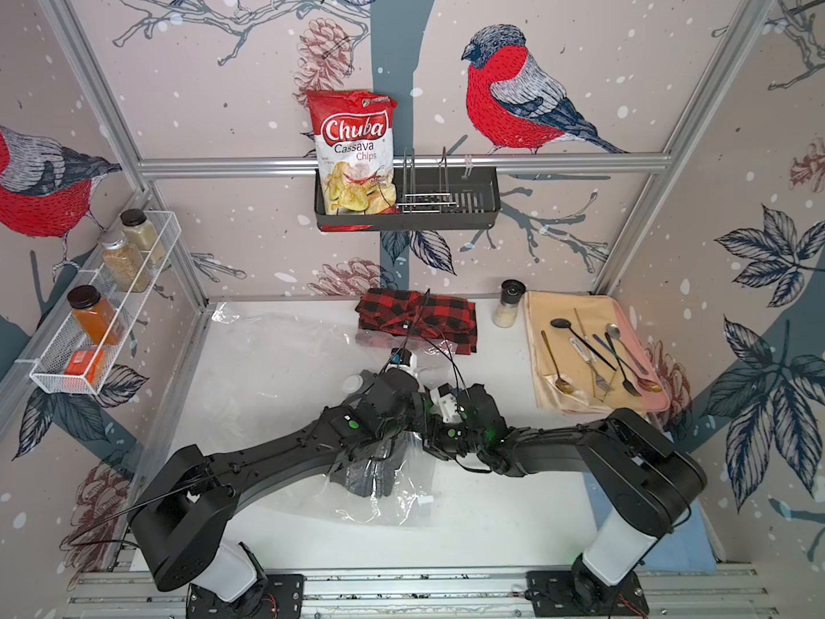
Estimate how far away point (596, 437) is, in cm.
51.6
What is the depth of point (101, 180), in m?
0.87
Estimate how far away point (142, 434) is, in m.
0.99
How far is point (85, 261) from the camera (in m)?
0.80
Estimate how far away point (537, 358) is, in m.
1.07
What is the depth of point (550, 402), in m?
1.00
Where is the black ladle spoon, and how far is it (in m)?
(560, 323), 1.156 m
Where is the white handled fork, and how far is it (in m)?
(579, 349), 1.092 m
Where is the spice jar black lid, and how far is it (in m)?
(138, 230), 0.815 m
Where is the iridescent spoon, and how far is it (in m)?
(646, 384), 1.019 m
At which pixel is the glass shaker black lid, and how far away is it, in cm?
(507, 312), 113.9 cm
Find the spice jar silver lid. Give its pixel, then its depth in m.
(127, 265), 0.769 m
